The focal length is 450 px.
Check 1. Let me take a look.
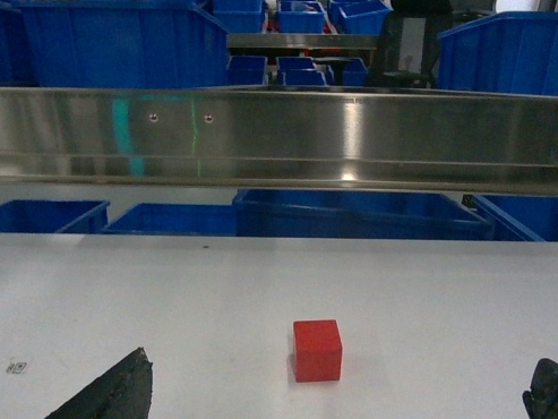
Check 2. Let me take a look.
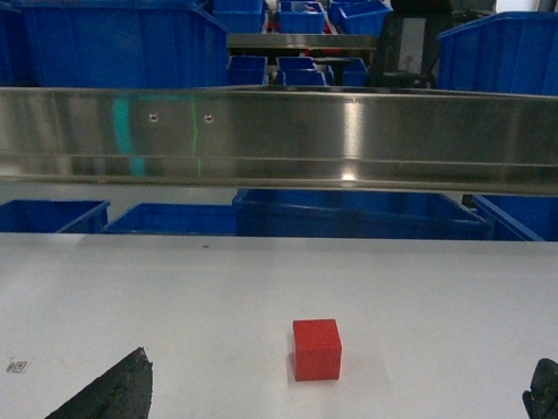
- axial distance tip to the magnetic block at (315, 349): 19.4 cm
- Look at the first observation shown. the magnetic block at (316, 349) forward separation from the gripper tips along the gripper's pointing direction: 19.3 cm
